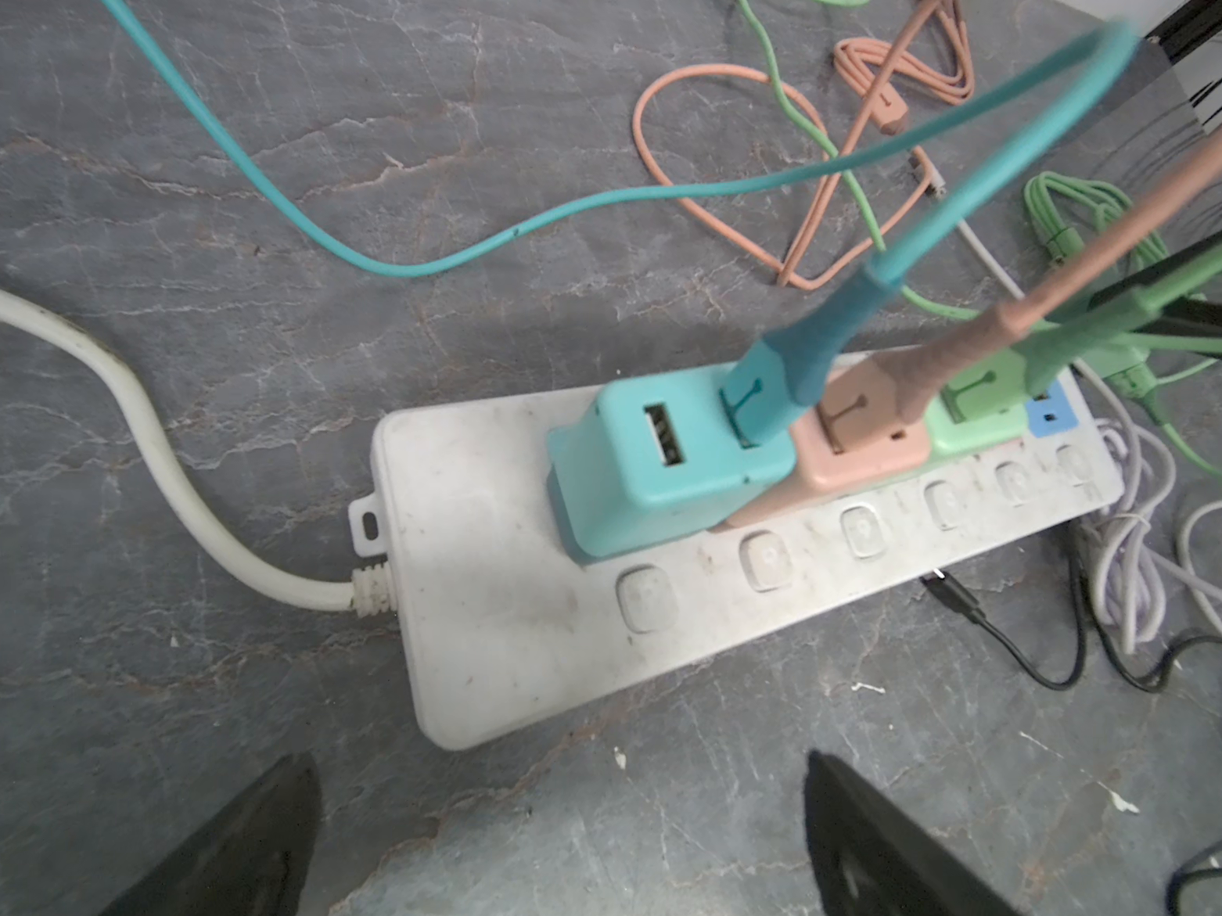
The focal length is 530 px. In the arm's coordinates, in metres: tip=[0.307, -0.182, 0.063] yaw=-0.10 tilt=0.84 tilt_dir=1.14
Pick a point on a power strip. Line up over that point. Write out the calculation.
Power strip: at (491, 635)
Spot straight below the gripper: (518, 745)
Offset right in the picture ≈ -0.007 m
Offset up in the picture ≈ 0.023 m
Picture right, in the arm's axes = (cos(yaw), sin(yaw)) = (cos(-0.10), sin(-0.10)) = (0.995, -0.100)
Picture up, in the arm's axes = (-sin(yaw), cos(yaw)) = (0.100, 0.995)
Move = offset right × picture right + offset up × picture up = -0.007 × (0.995, -0.100) + 0.023 × (0.100, 0.995) = (-0.005, 0.024) m
Goal = tip + move = (0.307, -0.182) + (-0.005, 0.024) = (0.302, -0.158) m
Distance to move = √((-0.005)² + 0.024²) = 0.025 m
Lined up to begin with (within 0.02 m)? 0.025 ≥ 0.02, so no
